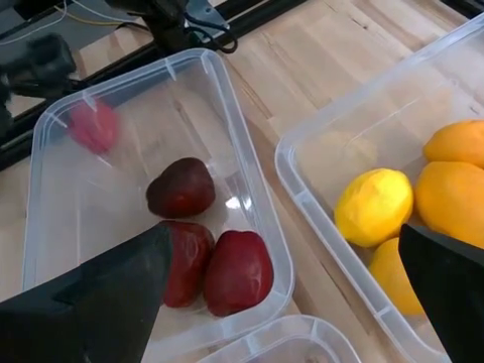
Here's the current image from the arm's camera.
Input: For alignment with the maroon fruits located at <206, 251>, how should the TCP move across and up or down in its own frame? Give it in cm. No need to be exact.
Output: 7 left, 12 down
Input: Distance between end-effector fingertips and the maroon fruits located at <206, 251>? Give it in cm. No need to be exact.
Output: 23
